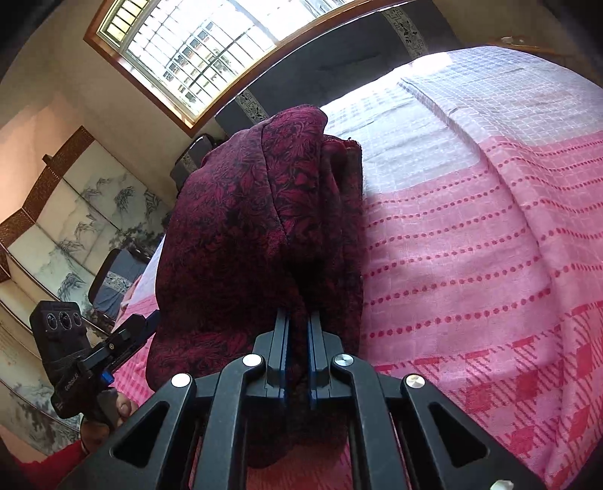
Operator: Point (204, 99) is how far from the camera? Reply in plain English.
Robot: Around 1477 mm.
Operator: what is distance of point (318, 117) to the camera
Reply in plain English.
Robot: It's about 151 mm away.
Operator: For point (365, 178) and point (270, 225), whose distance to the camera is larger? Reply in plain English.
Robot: Point (365, 178) sits farther back.
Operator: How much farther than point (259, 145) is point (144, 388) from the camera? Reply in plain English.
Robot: It's 87 mm farther away.
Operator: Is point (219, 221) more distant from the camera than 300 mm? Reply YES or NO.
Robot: NO
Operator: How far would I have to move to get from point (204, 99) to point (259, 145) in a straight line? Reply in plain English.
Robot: About 1953 mm apart.
